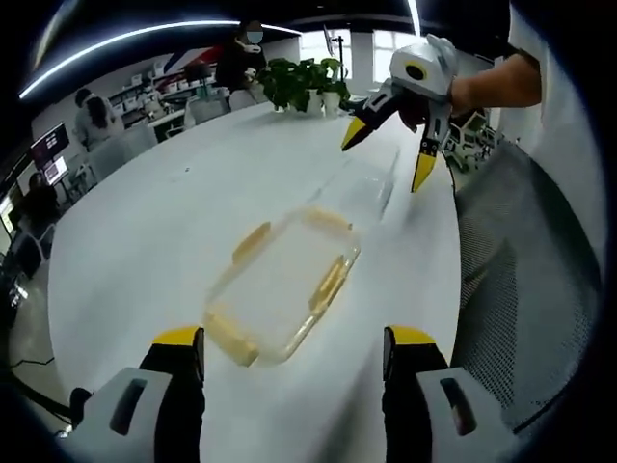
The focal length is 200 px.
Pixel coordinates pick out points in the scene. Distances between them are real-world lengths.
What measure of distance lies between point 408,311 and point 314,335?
0.317ft

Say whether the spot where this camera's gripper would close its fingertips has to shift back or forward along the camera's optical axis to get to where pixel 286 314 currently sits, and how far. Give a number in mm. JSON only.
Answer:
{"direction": "forward", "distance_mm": 59}

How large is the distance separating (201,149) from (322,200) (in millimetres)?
483

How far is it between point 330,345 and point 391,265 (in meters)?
0.115

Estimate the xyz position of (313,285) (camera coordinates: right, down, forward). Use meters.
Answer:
(0.010, 0.052, 0.206)

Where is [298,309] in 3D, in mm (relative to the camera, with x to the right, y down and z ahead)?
(-5, 72, 187)

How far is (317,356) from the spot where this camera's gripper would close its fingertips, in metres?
0.064

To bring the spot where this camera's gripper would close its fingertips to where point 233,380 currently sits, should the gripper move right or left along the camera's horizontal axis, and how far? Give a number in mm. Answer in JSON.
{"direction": "left", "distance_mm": 59}

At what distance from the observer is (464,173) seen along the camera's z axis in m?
2.178

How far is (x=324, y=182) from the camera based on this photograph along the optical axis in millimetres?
348

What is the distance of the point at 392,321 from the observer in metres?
0.171

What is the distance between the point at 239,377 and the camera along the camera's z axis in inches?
5.47

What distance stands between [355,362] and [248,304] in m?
0.117

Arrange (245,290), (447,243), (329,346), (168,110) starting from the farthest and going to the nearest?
(168,110)
(447,243)
(245,290)
(329,346)

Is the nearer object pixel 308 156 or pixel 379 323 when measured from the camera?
pixel 379 323

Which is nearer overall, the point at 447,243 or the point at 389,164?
the point at 447,243

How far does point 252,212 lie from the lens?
0.297 metres

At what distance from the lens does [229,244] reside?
9.94 inches

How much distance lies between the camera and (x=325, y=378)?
139mm

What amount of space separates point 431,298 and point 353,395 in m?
0.130

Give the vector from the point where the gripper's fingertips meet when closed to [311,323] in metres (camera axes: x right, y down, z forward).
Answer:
(0.010, 0.032, 0.052)

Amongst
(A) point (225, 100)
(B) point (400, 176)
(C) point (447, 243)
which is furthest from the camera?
(A) point (225, 100)

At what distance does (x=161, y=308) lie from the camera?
0.184 m

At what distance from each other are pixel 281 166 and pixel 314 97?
0.528 meters

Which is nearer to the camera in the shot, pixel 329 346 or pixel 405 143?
pixel 329 346

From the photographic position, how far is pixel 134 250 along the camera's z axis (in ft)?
0.822

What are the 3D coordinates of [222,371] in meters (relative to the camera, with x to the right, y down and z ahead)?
(-0.073, 0.123, 0.141)
